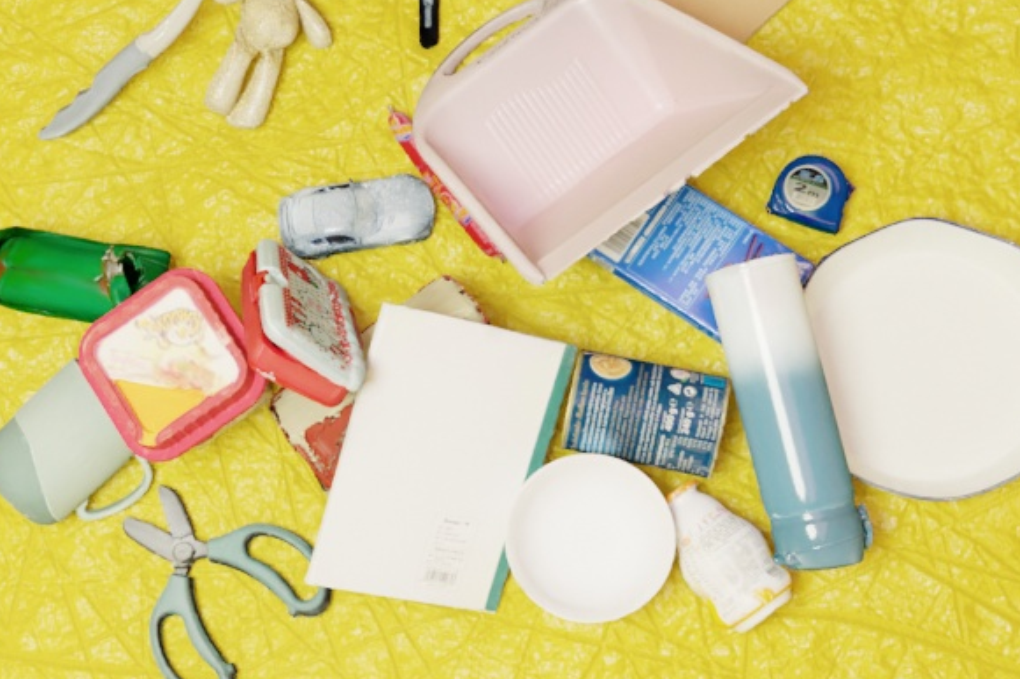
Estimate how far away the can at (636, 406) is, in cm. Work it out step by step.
Opposite edges: (570, 398), (724, 429)
Real span across the view ~ 11.3 cm
Apparent span = sqrt((724 - 570)**2 + (429 - 398)**2) = 157 px
Focal length ~ 1610 px
Distance = focal length * real span / apparent span = 1610 * 11.3 / 157 = 115.9 cm
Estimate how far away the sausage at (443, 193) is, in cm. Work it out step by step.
Opposite edges: (389, 108), (487, 255)
Real span across the view ~ 13.6 cm
Apparent span = sqrt((487 - 389)**2 + (255 - 108)**2) = 177 px
Distance = focal length * real span / apparent span = 1610 * 13.6 / 177 = 123.7 cm
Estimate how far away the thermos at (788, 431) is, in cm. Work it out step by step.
Opposite edges: (749, 260), (827, 569)
Real span across the view ~ 22.1 cm
Apparent span = sqrt((827 - 749)**2 + (569 - 260)**2) = 319 px
Distance = focal length * real span / apparent span = 1610 * 22.1 / 319 = 111.5 cm
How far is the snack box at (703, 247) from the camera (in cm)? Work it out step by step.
Opposite edges: (590, 253), (718, 337)
Real span across the view ~ 11.4 cm
Apparent span = sqrt((718 - 590)**2 + (337 - 253)**2) = 153 px
Distance = focal length * real span / apparent span = 1610 * 11.4 / 153 = 120.0 cm
